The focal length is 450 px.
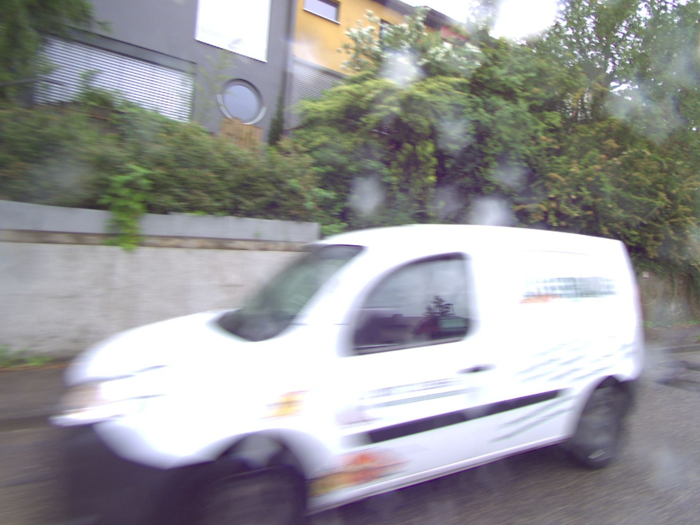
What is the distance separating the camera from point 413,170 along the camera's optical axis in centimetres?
887

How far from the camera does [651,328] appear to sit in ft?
11.7

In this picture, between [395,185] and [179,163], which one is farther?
[395,185]

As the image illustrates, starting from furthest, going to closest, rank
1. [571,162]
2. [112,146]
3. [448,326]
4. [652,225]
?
[652,225], [571,162], [112,146], [448,326]

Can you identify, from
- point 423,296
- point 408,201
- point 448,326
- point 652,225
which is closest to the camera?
point 448,326

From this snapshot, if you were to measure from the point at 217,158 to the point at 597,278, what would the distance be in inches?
236

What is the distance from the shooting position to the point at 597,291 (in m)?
3.31

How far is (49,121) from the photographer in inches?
253

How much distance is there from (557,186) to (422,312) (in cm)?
772

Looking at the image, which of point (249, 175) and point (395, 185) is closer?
point (249, 175)

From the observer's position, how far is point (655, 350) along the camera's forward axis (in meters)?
3.57

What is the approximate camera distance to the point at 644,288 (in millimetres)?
3570

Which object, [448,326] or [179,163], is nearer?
[448,326]

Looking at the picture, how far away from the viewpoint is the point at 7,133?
625cm

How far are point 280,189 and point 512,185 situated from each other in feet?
15.8

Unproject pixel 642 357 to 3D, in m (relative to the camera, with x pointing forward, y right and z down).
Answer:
(3.51, 2.42, 0.75)

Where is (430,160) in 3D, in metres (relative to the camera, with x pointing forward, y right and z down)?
(8.06, 1.47, -1.79)

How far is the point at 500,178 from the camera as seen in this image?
32.7ft

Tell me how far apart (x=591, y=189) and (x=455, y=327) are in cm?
870

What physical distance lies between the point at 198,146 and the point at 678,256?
11546 millimetres

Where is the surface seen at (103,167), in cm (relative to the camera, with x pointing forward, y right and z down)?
(664, -347, -129)

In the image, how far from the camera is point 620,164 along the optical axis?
32.7ft

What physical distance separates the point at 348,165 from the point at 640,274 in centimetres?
582
